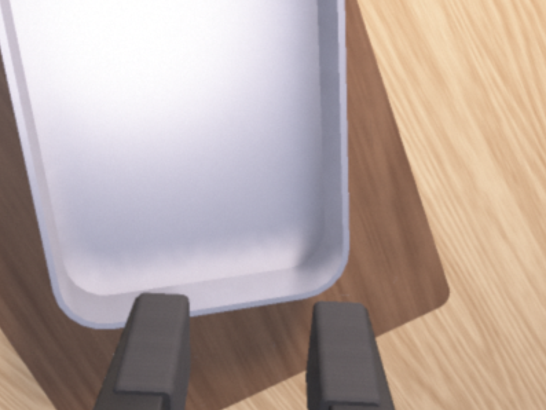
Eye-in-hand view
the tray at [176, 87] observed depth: 32.8cm
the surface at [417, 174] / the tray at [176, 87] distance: 13.7cm
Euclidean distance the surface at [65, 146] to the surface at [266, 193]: 10.2cm
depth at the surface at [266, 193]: 35.5cm
